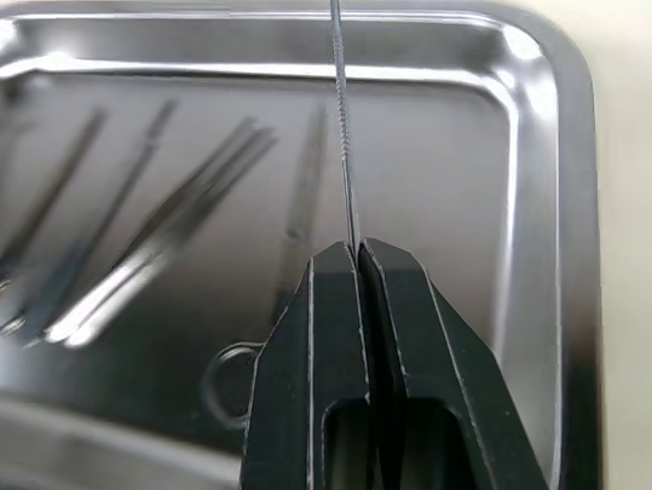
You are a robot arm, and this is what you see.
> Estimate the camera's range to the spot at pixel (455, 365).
6.2 cm.
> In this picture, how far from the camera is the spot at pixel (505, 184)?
16.2 cm.
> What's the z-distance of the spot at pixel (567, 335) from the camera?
12.1 cm.
